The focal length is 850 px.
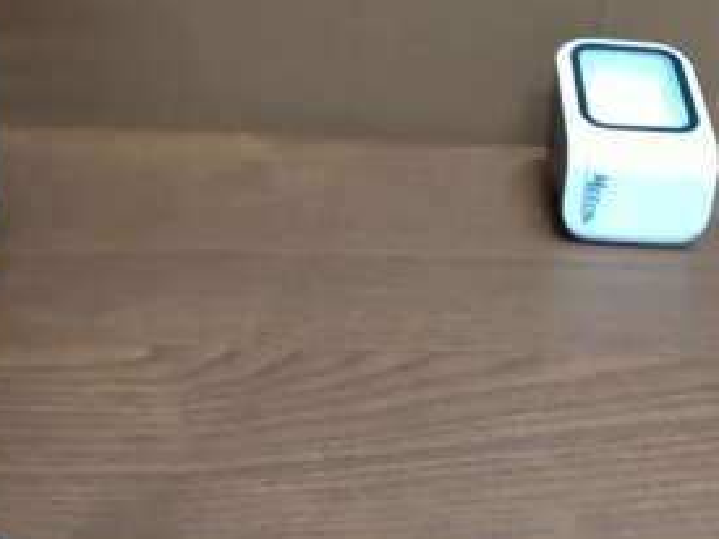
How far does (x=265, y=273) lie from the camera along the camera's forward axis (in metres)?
0.47

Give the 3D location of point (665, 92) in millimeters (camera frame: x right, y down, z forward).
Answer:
(189, -109, 511)

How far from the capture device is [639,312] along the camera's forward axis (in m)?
0.44

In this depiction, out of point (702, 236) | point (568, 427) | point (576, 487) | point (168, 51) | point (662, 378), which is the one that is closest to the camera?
point (576, 487)

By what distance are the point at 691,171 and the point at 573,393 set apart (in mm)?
172

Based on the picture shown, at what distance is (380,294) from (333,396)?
85 millimetres

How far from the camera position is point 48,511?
323 millimetres

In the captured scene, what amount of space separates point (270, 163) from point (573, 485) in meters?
0.33

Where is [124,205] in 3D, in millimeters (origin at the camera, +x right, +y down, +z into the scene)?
(-141, -39, 530)

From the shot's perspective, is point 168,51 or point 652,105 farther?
point 168,51

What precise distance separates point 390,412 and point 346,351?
0.05 metres

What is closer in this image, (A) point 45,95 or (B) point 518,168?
(B) point 518,168

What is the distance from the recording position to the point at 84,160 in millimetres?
584

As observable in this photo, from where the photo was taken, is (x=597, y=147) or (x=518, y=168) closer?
(x=597, y=147)

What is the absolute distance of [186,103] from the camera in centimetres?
62.9

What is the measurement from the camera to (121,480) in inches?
13.24

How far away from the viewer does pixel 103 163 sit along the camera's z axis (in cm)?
58.1

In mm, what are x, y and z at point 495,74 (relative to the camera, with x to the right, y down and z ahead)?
(98, -139, 604)

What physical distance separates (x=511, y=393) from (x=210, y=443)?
0.441 ft

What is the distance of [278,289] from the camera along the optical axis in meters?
0.45

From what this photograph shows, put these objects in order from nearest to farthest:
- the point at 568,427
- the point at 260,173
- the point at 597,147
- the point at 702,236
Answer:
the point at 568,427 < the point at 597,147 < the point at 702,236 < the point at 260,173

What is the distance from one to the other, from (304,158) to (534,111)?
0.17m

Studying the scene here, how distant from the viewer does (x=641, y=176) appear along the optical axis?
1.564 ft
